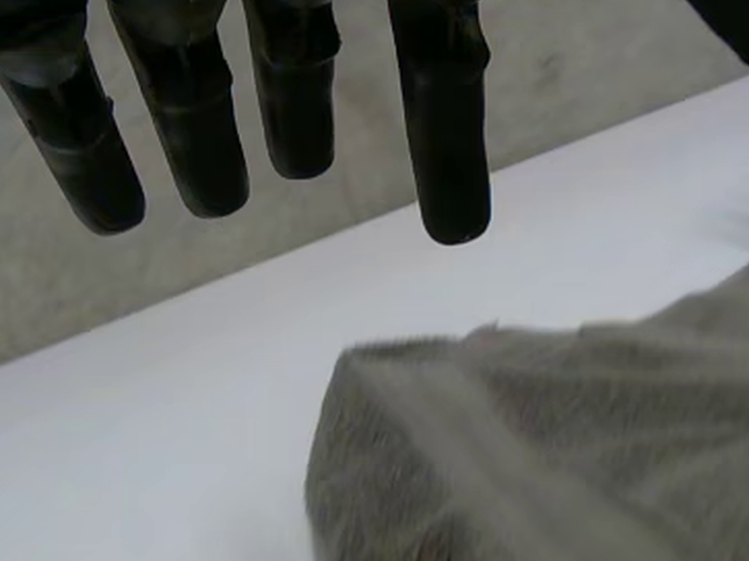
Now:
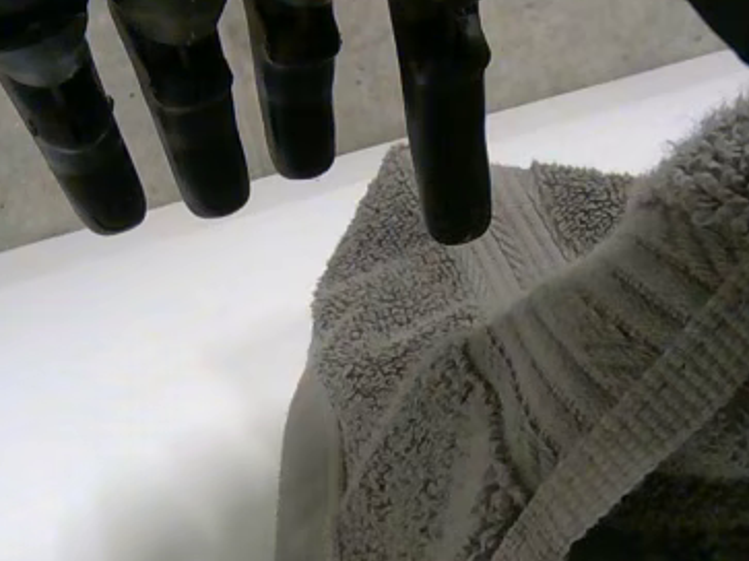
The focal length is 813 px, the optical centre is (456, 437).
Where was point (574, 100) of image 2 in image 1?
[666, 120]
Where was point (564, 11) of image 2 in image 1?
[654, 30]
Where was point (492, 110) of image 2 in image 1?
[584, 134]
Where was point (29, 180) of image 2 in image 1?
[165, 242]
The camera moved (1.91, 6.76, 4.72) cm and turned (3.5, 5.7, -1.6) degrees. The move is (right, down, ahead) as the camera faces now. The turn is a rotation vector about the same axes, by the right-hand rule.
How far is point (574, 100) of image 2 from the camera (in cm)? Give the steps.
Same point in image 1: (666, 120)
Lens distortion: small
Without the rotation = (666, 120) rotated by (-3.5, -5.7, 1.6) degrees = (586, 186)
Parallax in y = 186 - 100 = 86 px
Pixels from centre = 186 - 437 = -251 px
Depth = (focal length * move down - pixels from centre * move ahead) / parallax = (813 * 6.76 - (-251) * 4.72) / 86 = (5495.88 - (-1184.72)) / 86 = 6680.6 / 86 = 77.7 cm
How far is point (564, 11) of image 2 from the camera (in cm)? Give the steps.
Same point in image 1: (654, 30)
Lens distortion: small
Without the rotation = (654, 30) rotated by (-3.5, -5.7, 1.6) degrees = (576, 102)
Parallax in y = 102 - 11 = 91 px
Pixels from centre = 102 - 437 = -335 px
Depth = (focal length * move down - pixels from centre * move ahead) / parallax = (813 * 6.76 - (-335) * 4.72) / 91 = (5495.88 - (-1581.2)) / 91 = 7077.08 / 91 = 77.8 cm
